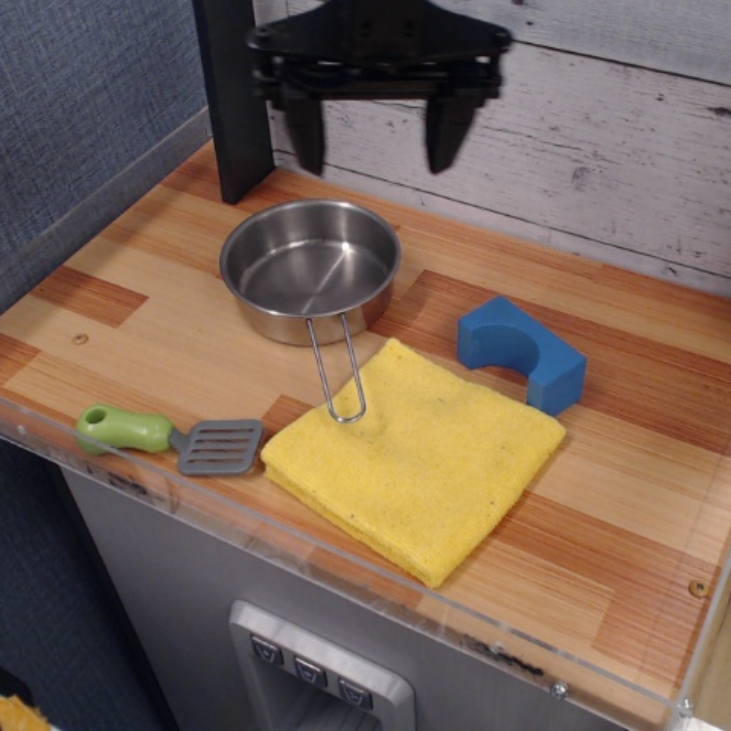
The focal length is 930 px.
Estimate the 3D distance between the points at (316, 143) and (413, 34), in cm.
6.7
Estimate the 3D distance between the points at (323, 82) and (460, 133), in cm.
6.2
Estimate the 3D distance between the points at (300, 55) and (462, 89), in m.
0.07
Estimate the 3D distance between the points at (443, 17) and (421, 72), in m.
0.02
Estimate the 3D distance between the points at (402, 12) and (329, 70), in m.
0.05
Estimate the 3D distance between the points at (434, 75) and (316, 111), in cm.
5.1
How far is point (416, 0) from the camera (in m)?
0.33
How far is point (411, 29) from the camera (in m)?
0.34
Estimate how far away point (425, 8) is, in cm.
33.7
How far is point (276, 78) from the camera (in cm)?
37.0
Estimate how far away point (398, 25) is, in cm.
34.2
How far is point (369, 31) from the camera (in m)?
0.34
